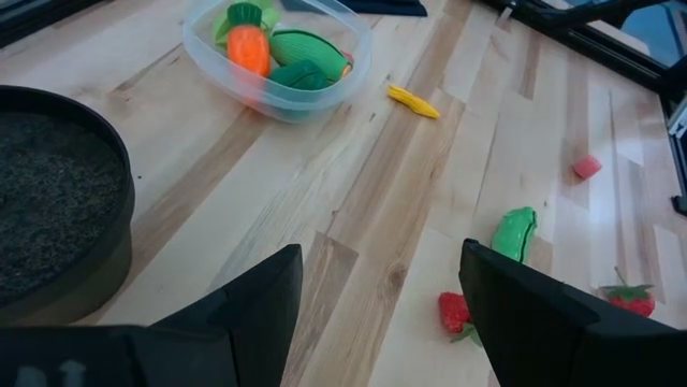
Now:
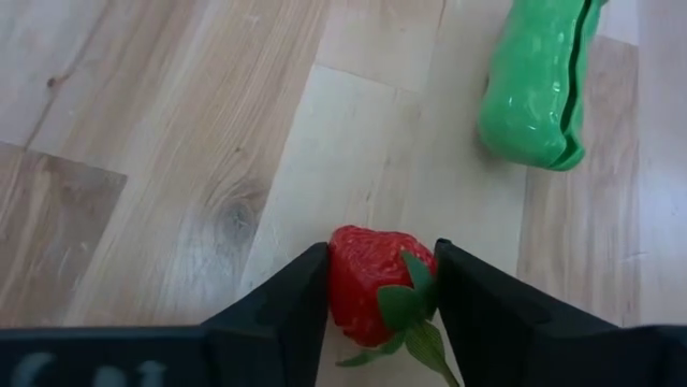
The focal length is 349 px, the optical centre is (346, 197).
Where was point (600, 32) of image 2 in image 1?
[537, 234]
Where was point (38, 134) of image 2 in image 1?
[329, 230]
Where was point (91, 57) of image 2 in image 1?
[346, 205]
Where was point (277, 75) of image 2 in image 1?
[411, 226]
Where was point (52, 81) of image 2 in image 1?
[333, 211]
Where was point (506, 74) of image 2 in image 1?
[499, 246]
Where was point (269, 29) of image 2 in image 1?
[409, 207]
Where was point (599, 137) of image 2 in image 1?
hidden
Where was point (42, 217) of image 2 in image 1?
[330, 261]
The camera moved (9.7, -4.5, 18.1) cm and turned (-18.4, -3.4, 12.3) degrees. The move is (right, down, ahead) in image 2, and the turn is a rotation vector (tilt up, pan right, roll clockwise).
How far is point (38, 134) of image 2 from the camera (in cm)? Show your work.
Match in image 1: (329, 230)
Lens distortion: small
Corrected for the turn = (329, 230) rotated by (18.4, 3.4, -12.3) degrees = (345, 118)
Disparity in x = 345 - 38 = 307 px
Pixels from centre = 345 - 346 = -1 px
Depth = (focal length * move right - pixels from centre * move ahead) / disparity = (349 * 9.7 - (-1) * 18.1) / 307 = (3385.3 - (-18.1)) / 307 = 3403.4 / 307 = 11.1 cm
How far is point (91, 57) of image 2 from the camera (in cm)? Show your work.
Match in image 1: (346, 205)
Lens distortion: small
Corrected for the turn = (346, 205) rotated by (18.4, 3.4, -12.3) degrees = (357, 88)
Disparity in x = 357 - 91 = 266 px
Pixels from centre = 357 - 346 = 11 px
Depth = (focal length * move right - pixels from centre * move ahead) / disparity = (349 * 9.7 - 11 * 18.1) / 266 = (3385.3 - 199.1) / 266 = 3186.2 / 266 = 12.0 cm
